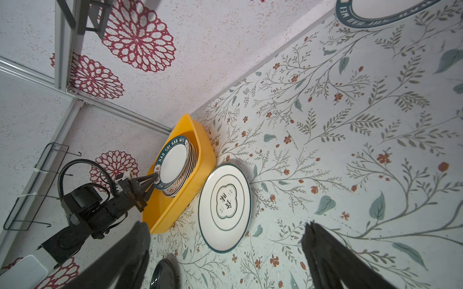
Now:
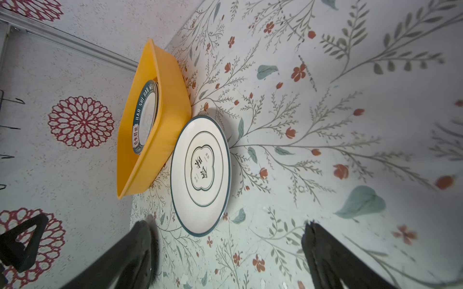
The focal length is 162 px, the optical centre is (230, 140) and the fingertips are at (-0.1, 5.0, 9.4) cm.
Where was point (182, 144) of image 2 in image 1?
[209, 185]
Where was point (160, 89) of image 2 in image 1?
[200, 147]
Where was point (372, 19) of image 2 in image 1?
[317, 118]
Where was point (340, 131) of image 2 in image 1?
[311, 169]
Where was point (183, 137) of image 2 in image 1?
[211, 179]
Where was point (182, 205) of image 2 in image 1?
[209, 232]
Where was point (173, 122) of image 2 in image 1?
[204, 169]
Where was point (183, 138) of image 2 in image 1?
[210, 180]
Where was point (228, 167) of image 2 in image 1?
[249, 196]
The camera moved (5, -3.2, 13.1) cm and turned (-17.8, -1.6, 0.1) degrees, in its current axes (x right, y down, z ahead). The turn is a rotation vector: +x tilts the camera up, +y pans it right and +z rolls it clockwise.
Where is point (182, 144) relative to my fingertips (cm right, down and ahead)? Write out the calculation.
Match in image 1: (209, 185)
Lens distortion: small
Without the rotation = (209, 185) rotated by (17.8, 1.6, -0.1) degrees = (214, 134)
Parallax in x = 214 - 182 = 32 px
Pixels from centre = 214 - 230 = -16 px
Depth = (focal length * move right - pixels from centre * move ahead) / parallax = (162 * 5 - (-16) * 13.1) / 32 = (810 - (-209.6)) / 32 = 1019.6 / 32 = 31.9 cm
Right of the camera = (x - centre x) * depth / focal length = (182 - 230) * 31.9 / 162 = -9.5 cm
Down from the camera = (y - centre y) * depth / focal length = (144 - 140) * 31.9 / 162 = 0.8 cm
From the fingertips = (right, down, depth) - fingertips = (-9.5, 0.8, 31.9) - (-0.1, 5.0, 9.4) = (-9.4, -4.2, 22.5) cm
Between the fingers? no
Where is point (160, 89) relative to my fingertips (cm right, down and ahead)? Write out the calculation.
Match in image 1: (200, 147)
Lens distortion: small
Without the rotation = (200, 147) rotated by (17.8, 1.6, -0.1) degrees = (204, 96)
Parallax in x = 204 - 160 = 44 px
Pixels from centre = 204 - 230 = -26 px
Depth = (focal length * move right - pixels from centre * move ahead) / parallax = (162 * 5 - (-26) * 13.1) / 44 = (810 - (-340.6)) / 44 = 1150.6 / 44 = 26.1 cm
Right of the camera: about -11.2 cm
Down from the camera: about -7.7 cm
From the fingertips = (right, down, depth) - fingertips = (-11.2, -7.7, 26.1) - (-0.1, 5.0, 9.4) = (-11.1, -12.7, 16.7) cm
Between the fingers? no
